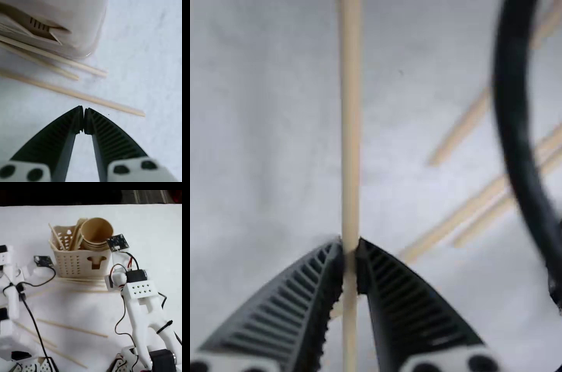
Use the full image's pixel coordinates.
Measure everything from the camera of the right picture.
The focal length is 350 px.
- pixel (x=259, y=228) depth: 6.5 in
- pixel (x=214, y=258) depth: 6.6 in
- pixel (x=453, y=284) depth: 8.4 in
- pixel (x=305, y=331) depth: 3.5 in
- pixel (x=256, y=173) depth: 6.0 in
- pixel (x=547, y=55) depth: 6.4 in
